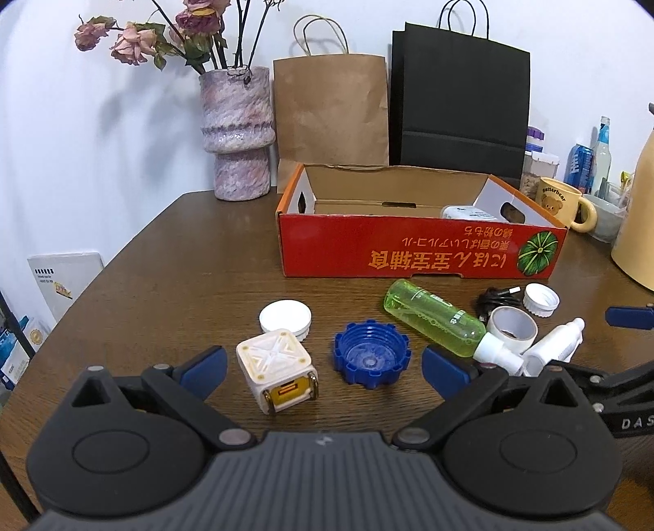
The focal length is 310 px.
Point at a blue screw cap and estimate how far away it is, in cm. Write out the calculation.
Position in the image: (371, 353)
Endpoints: (334, 345), (408, 363)
Size in pixels = √((408 - 334)² + (363 - 345)²) = 76 px
Physical size ≈ 5.4 cm
Distance = focal length × physical size / size in pixels = 310 × 5.4 / 76 = 22.0 cm
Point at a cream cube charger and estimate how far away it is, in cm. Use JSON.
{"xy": [278, 369], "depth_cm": 17.4}
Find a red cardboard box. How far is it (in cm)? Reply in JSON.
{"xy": [343, 221], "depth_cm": 27.9}
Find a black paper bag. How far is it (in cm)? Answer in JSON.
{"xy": [460, 91], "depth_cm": 42.4}
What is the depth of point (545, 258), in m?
0.295
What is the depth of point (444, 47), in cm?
38.5
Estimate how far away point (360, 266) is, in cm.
30.8
